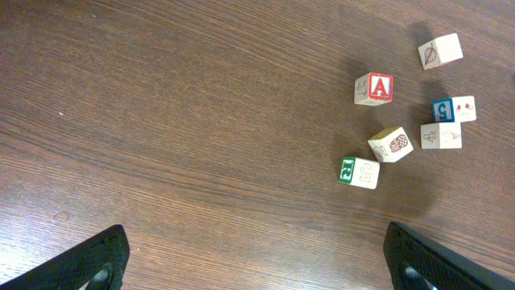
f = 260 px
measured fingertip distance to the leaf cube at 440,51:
34.3 cm
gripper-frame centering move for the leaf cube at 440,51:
right 22.0 cm; up 3.6 cm
